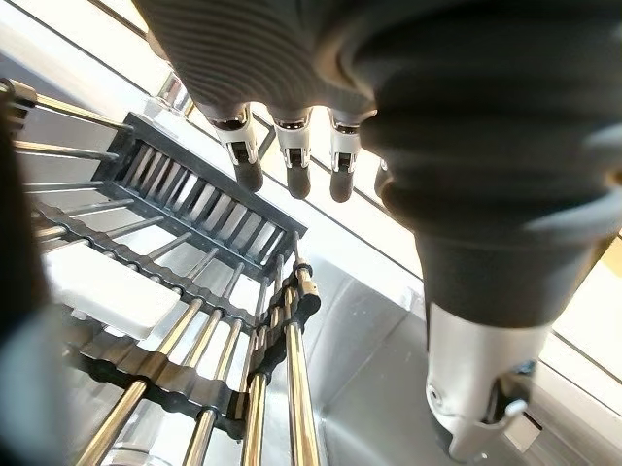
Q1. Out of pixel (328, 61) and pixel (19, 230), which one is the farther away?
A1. Pixel (19, 230) is further.

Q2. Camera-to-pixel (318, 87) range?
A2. Estimated at 3.1 inches.

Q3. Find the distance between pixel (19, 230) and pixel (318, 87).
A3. 6.5 inches or so.

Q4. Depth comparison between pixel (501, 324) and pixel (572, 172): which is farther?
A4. Pixel (501, 324) is further.

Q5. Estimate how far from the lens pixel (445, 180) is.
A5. About 2.2 inches from the camera.

